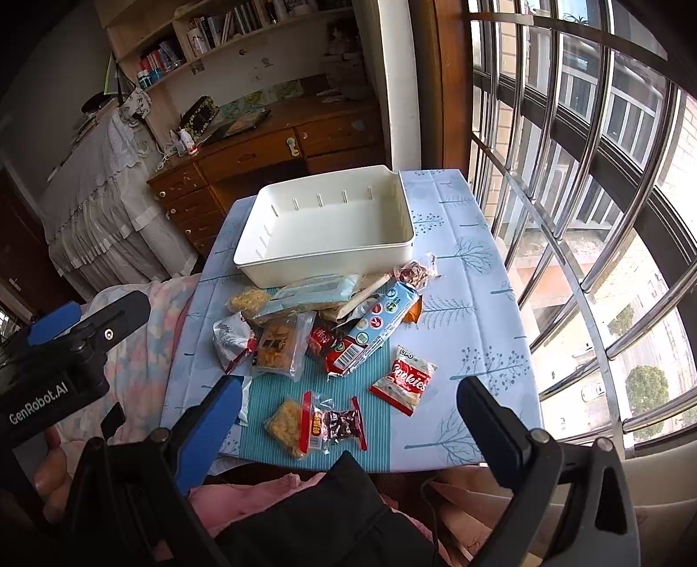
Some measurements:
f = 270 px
How far away from the viewer does point (388, 395) sit (centimetres)? Answer in JSON.
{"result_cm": 34.5}
From where this photo was taken, how far away is point (224, 122) (centimetres)? Answer in JSON.
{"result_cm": 123.4}
camera to point (206, 282) distance pls
Measure in centimetres. Answer in JSON.
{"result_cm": 56.3}
